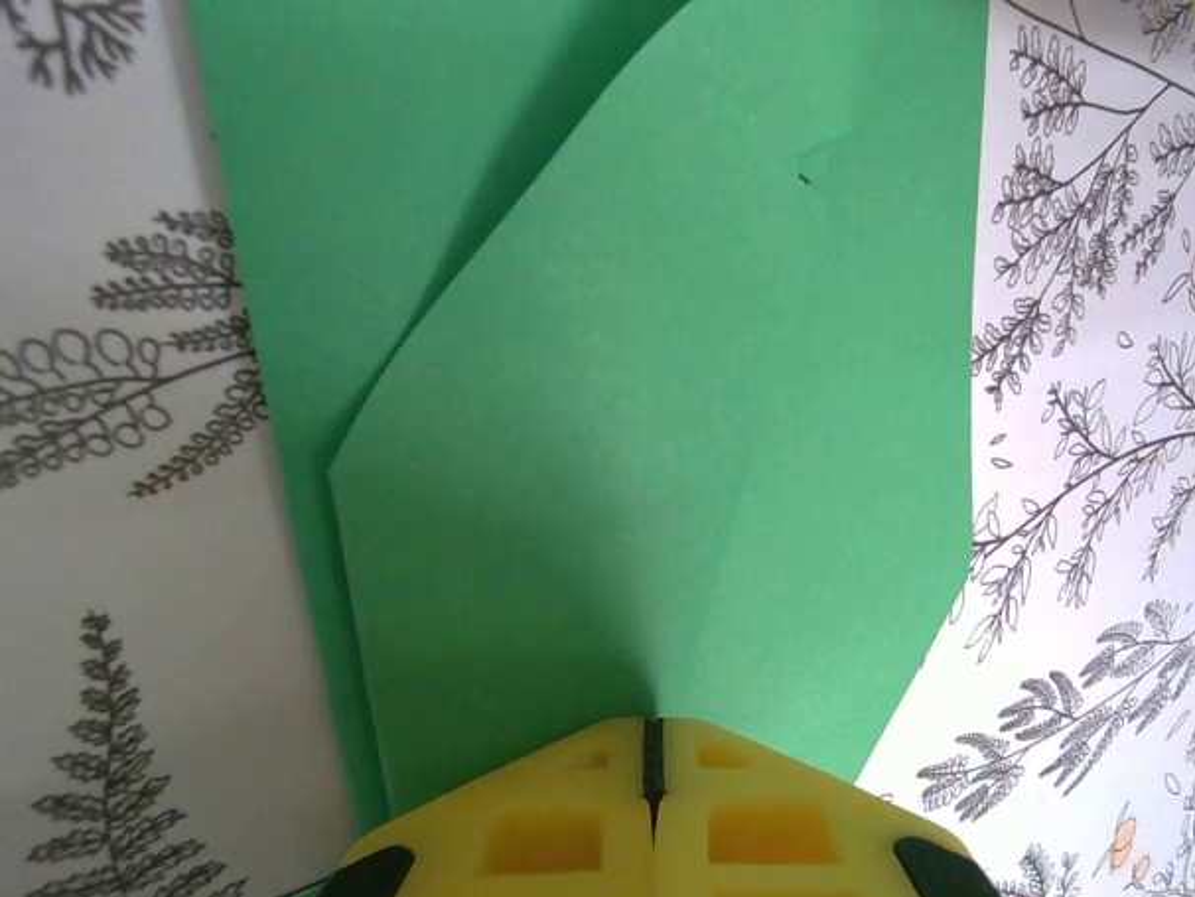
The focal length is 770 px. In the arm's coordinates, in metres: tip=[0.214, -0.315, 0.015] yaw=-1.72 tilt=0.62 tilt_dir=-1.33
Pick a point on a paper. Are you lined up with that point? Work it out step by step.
Paper: at (651, 395)
Going straight down, the gripper lands at: (642, 746)
Gap right in the image ≈ 0.000 m
Gap up in the image ≈ 0.045 m
Image right, in the arm's axes = (cos(yaw), sin(yaw)) = (cos(-1.72), sin(-1.72)) = (-0.149, -0.989)
Image up, in the arm's axes = (-sin(yaw), cos(yaw)) = (0.989, -0.149)
Move = gap right * image right + gap up * image up = 0.000 * (-0.149, -0.989) + 0.045 * (0.989, -0.149) = (0.045, -0.007) m
Goal = tip + move = (0.214, -0.315) + (0.045, -0.007) = (0.259, -0.322) m
Distance to move = sqrt(0.045^2 + (-0.007)^2) = 0.046 m
Lined up (within 0.02 m)? 0.046 >= 0.02, so no
